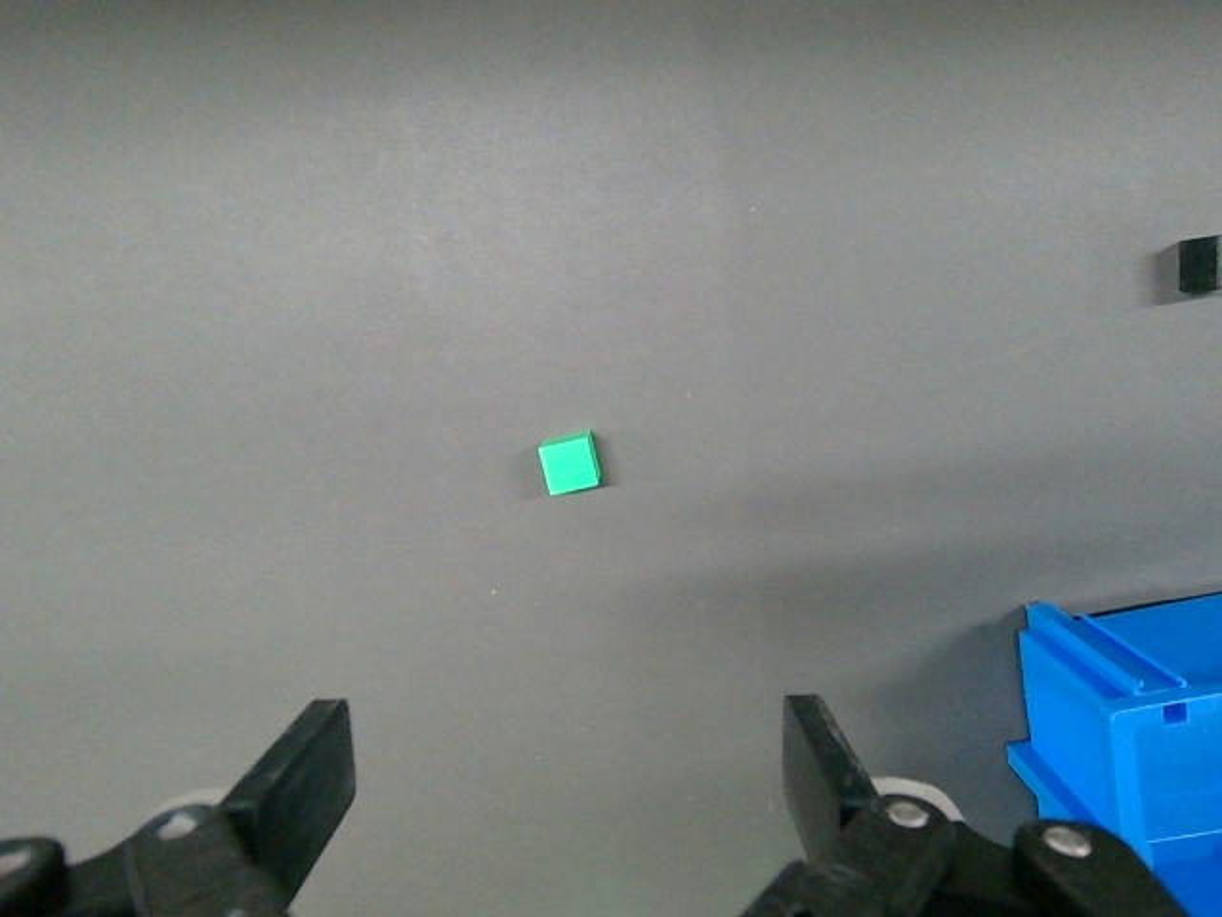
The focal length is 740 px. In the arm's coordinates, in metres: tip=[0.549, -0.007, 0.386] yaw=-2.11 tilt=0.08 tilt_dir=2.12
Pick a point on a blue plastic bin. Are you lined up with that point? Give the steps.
Blue plastic bin: pixel (1121, 755)
Spot straight below the gripper: (623, 466)
Error right in the picture ≈ 0.300 m
Error up in the picture ≈ -0.161 m
Picture right, in the arm's axes = (cos(yaw), sin(yaw)) = (cos(-2.11), sin(-2.11)) = (-0.513, -0.858)
Picture up, in the arm's axes = (-sin(yaw), cos(yaw)) = (0.858, -0.513)
Move = error right · picture right + error up · picture up = 0.300 · (-0.513, -0.858) + (-0.161) · (0.858, -0.513) = (-0.292, -0.175) m
New position = tip + move = (0.549, -0.007) + (-0.292, -0.175) = (0.257, -0.182) m
Length of the move = √((-0.292)² + (-0.175)²) = 0.340 m
Lined up (within 0.02 m)? 0.340 ≥ 0.02, so no
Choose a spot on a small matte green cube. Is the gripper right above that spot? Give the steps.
Small matte green cube: pixel (569, 459)
Spot straight below the gripper: (623, 466)
Error right in the picture ≈ -0.037 m
Error up in the picture ≈ 0.009 m
Picture right, in the arm's axes = (cos(yaw), sin(yaw)) = (cos(-2.11), sin(-2.11)) = (-0.513, -0.858)
Picture up, in the arm's axes = (-sin(yaw), cos(yaw)) = (0.858, -0.513)
Move = error right · picture right + error up · picture up = -0.037 · (-0.513, -0.858) + 0.009 · (0.858, -0.513) = (0.027, 0.027) m
New position = tip + move = (0.549, -0.007) + (0.027, 0.027) = (0.576, 0.020) m
Length of the move = √(0.027² + 0.027²) = 0.038 m
Lined up (within 0.02 m)? 0.038 ≥ 0.02, so no
